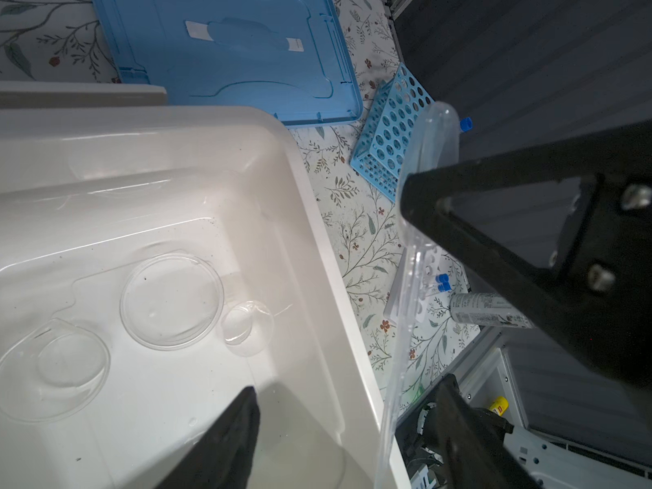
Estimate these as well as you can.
Query: Quick one: depth of the spot at (565, 93) (centimeters)? A rough figure will do.
Result: Roughly 43 centimetres.
Query: Depth of the spot at (69, 16) from the viewer (centimeters)? A rough figure will do.
Result: Roughly 30 centimetres.
Query: What is the depth separation between the spot at (144, 312) and the spot at (339, 115), the farther of the two (centimeters)? A rough figure will do.
Result: Roughly 17 centimetres.
